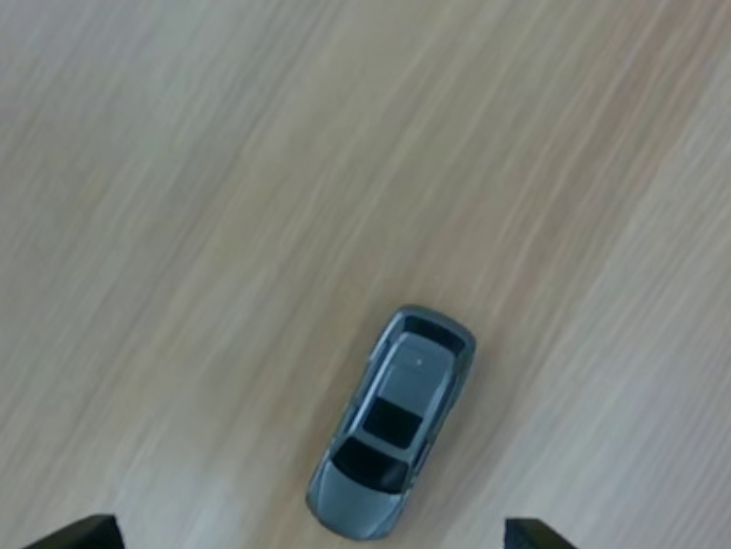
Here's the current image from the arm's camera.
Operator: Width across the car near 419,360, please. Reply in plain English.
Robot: roughly 25 millimetres
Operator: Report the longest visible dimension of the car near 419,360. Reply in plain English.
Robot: around 69 millimetres
